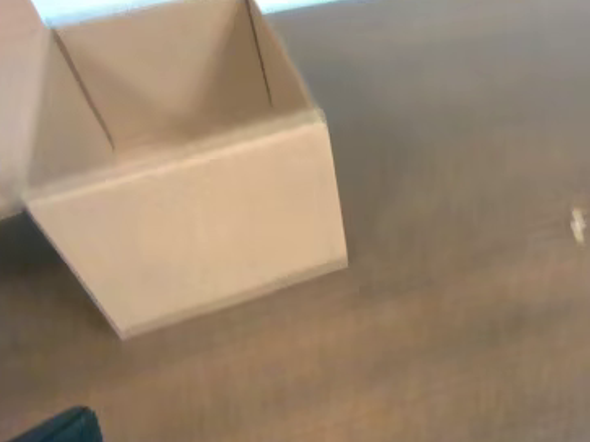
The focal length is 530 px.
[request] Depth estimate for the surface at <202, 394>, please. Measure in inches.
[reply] It's roughly 10.6 in from the lens.
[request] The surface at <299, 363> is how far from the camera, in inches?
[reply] 10.7 in, roughly.
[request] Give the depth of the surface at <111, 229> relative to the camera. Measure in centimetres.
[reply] About 25.4 cm from the camera.
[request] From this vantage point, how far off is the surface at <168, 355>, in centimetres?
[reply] Around 28.9 cm.
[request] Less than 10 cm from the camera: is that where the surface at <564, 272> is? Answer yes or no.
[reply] No.
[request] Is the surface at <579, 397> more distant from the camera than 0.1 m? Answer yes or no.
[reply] Yes.
